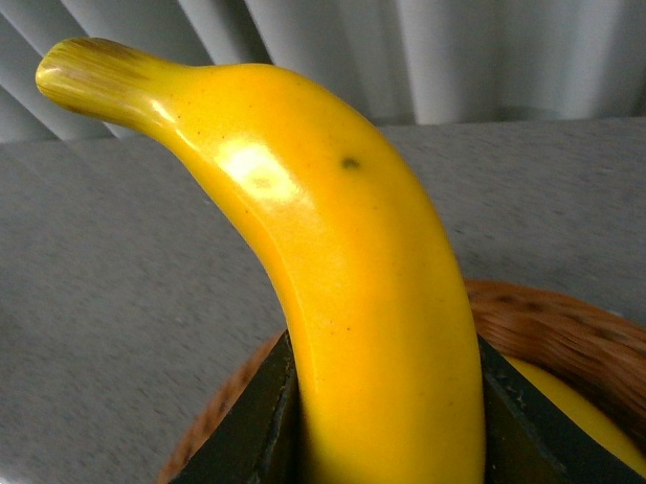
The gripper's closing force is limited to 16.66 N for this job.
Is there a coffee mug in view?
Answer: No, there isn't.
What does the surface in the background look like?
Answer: A plain grey surface
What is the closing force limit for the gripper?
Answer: 16.66 N
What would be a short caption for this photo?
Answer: Gripper holding a yellow banana
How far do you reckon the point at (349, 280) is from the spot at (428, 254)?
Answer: Roughly 1.5cm.
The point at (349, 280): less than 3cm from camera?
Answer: No.
